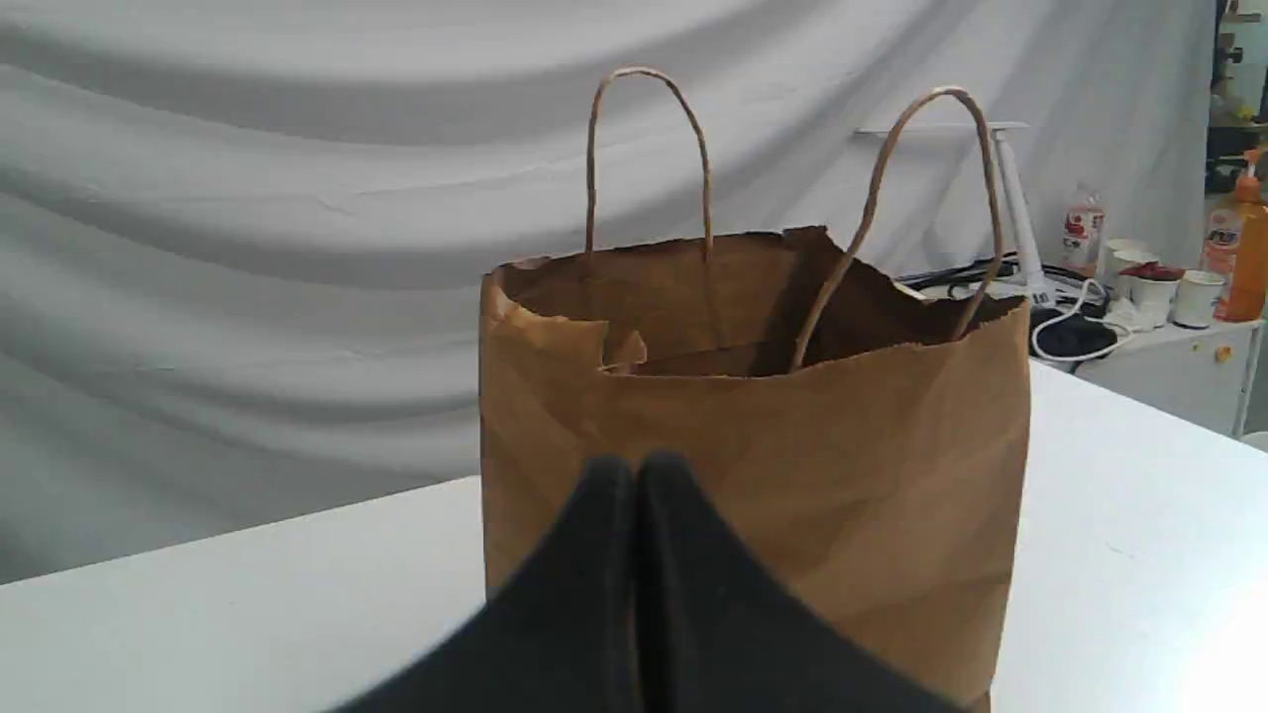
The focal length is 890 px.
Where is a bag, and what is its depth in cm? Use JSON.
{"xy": [792, 455], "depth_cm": 32.0}
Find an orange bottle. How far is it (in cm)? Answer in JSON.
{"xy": [1237, 249], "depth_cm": 162.5}
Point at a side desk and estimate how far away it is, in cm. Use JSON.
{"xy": [1158, 348], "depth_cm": 158.6}
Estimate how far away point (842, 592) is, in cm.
35.9
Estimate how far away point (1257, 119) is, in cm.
177.1
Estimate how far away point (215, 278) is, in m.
1.233
